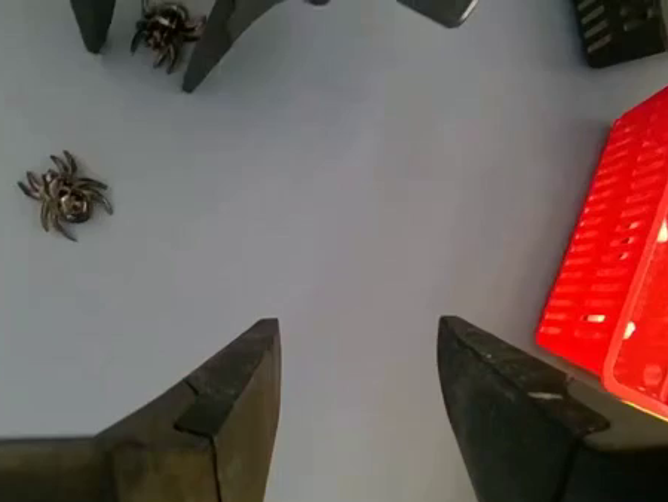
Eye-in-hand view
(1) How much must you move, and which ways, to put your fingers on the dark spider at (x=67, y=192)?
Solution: Move 0.105 metres left, 0.018 metres up and 0.087 metres forward.
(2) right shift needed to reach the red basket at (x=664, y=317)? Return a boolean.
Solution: true
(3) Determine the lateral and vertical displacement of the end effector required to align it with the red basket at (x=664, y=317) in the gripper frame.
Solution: To center the red basket at (x=664, y=317) on the tool axis, the gripper moves 0.174 metres right and 0.058 metres down.
